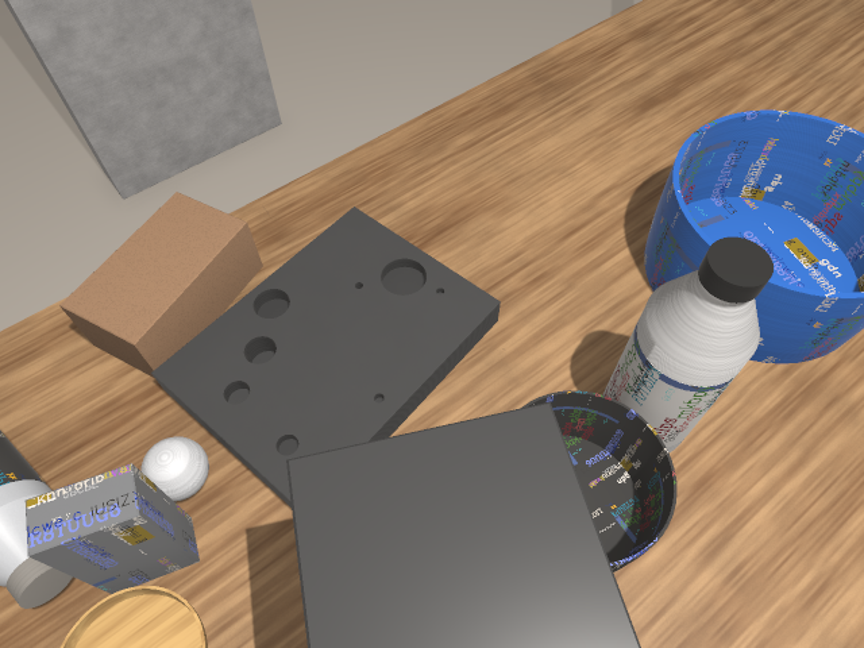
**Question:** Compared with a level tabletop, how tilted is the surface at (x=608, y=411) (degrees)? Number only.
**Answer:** 88

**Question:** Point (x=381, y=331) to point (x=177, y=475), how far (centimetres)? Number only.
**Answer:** 16.0

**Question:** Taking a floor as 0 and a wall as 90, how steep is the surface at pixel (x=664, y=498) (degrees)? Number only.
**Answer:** 88

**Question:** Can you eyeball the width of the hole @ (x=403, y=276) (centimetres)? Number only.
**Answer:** 3.4

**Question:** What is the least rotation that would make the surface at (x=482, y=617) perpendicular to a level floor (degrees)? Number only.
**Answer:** 90

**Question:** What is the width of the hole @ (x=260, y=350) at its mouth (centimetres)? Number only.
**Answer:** 2.2

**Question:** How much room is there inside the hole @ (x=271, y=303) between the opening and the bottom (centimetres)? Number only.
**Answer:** 1.3

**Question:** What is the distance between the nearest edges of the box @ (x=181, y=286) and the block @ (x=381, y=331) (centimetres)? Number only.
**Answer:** 0.5

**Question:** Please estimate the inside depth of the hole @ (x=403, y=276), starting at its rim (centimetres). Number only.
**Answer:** 1.0

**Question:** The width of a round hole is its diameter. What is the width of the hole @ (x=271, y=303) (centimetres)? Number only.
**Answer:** 2.6

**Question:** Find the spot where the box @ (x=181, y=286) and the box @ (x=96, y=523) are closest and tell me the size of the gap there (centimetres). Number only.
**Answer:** 10.4

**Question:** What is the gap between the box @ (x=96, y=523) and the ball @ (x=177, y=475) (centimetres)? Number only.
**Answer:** 0.7

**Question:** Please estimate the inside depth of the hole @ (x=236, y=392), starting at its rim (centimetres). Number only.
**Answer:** 1.1

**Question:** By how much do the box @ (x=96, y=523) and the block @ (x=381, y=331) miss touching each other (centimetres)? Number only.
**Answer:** 4.5

